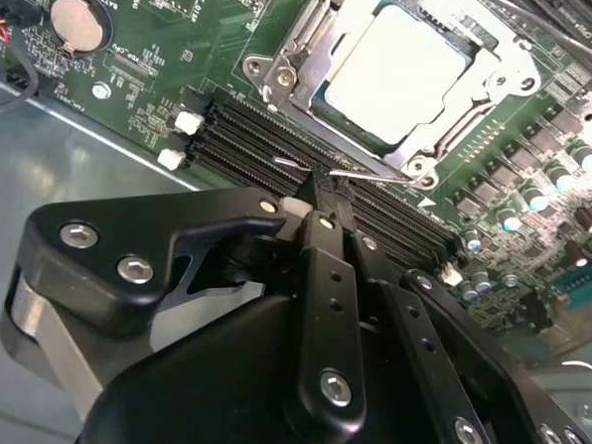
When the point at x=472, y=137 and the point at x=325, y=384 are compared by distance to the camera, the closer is the point at x=325, y=384.
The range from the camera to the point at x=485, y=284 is 213 millimeters.
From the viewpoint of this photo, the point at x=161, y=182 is 184 millimeters away.
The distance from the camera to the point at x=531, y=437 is 76 millimeters.
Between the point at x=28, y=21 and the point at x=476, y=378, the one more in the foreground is the point at x=476, y=378.
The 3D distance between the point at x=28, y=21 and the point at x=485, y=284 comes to 243 millimeters.
